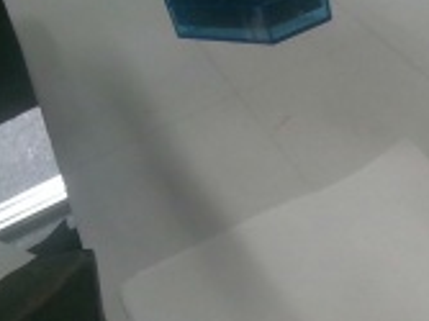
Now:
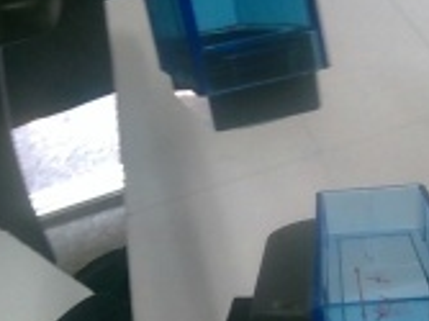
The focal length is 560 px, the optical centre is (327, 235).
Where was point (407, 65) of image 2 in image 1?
hidden
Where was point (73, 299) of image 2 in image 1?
[20, 262]
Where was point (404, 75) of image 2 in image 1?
hidden
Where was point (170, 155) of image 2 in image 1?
[95, 118]
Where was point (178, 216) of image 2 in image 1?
[112, 167]
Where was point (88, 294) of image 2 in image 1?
[35, 255]
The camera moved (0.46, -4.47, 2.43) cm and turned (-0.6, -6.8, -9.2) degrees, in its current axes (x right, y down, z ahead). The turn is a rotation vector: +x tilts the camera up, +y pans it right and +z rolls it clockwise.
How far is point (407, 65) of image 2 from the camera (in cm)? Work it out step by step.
In image 1: hidden, so can't triangulate
Depth by eye ≈ 33.5 cm
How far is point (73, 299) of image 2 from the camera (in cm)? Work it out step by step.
In image 1: (20, 262)
Lens distortion: small
Corrected for the turn = (20, 262) rotated by (0.6, 6.8, 9.2) degrees = (101, 213)
Shift in y = 213 - 299 = -86 px
Pixels from centre = 213 - 235 = -22 px
Depth = (focal length · move down - pixels from centre · move ahead) / shift = (560 · (-4.47) - (-22) · 2.43) / (-86) = (-2503.2 - (-53.46)) / (-86) = -2449.74 / (-86) = 28.5 cm
